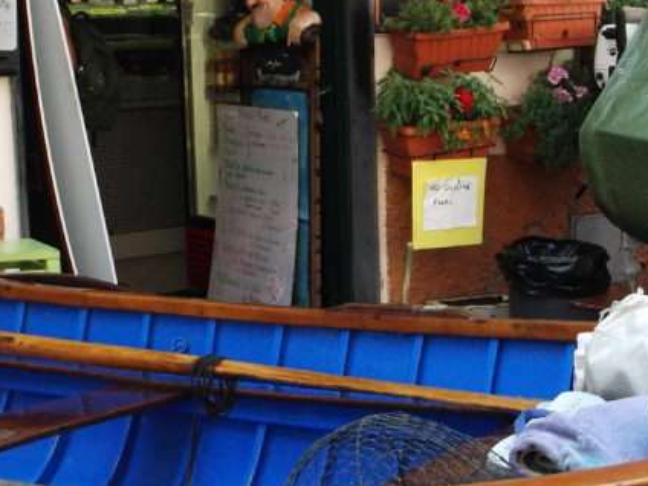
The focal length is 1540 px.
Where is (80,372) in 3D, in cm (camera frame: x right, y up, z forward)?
(-69, -36, 443)

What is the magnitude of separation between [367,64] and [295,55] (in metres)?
0.47

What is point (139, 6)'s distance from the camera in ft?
26.7

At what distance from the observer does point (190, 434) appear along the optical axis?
4250mm

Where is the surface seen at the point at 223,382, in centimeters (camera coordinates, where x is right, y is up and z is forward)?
(-26, -36, 400)

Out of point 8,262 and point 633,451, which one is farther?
point 8,262

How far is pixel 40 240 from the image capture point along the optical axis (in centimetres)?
694

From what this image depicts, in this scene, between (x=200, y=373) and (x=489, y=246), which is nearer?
(x=200, y=373)

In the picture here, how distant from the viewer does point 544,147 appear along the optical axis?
7251 mm

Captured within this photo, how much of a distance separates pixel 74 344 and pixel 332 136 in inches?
128

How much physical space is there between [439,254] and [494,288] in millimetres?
391

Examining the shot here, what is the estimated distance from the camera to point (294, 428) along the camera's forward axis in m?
4.10

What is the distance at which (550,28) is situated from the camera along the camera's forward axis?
281 inches

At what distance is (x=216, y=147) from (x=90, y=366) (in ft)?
12.7

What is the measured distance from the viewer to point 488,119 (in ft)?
22.7

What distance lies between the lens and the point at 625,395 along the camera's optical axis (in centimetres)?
338

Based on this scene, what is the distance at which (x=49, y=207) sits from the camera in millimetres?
6491

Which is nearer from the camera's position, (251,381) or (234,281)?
(251,381)

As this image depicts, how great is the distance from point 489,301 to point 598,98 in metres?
1.22

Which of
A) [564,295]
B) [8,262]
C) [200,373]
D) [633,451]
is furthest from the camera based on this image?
[564,295]

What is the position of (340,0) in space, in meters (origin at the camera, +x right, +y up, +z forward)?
(0.07, 1.09, 6.94)

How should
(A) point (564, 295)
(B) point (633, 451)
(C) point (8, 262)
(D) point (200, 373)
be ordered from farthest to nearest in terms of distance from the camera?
1. (A) point (564, 295)
2. (C) point (8, 262)
3. (D) point (200, 373)
4. (B) point (633, 451)

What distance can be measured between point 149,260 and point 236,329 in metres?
4.17
